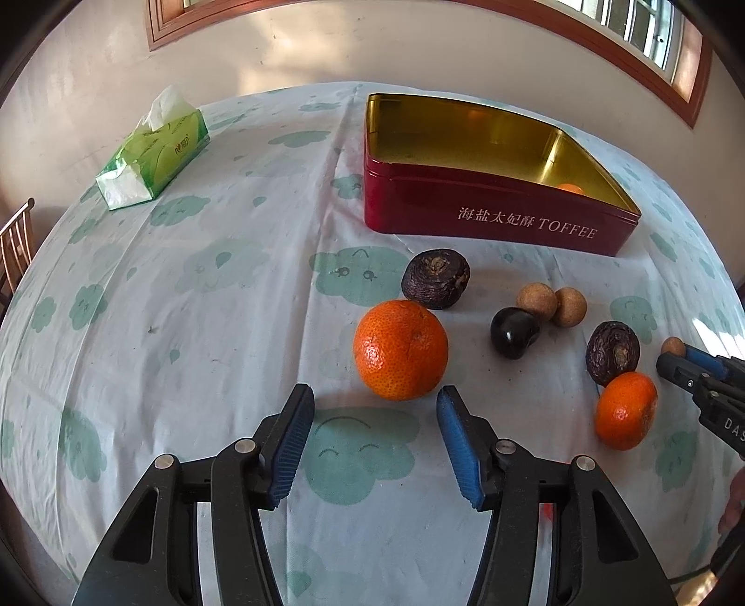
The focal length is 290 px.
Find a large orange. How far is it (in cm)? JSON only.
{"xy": [399, 348], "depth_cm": 10.4}
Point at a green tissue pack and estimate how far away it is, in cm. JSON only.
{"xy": [166, 140], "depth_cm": 20.6}
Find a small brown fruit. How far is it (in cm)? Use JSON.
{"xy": [536, 297], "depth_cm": 13.4}
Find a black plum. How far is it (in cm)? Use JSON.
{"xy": [516, 329], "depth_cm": 12.6}
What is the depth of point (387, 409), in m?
0.124
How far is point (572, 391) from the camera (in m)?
0.127
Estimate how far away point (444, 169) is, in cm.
14.3
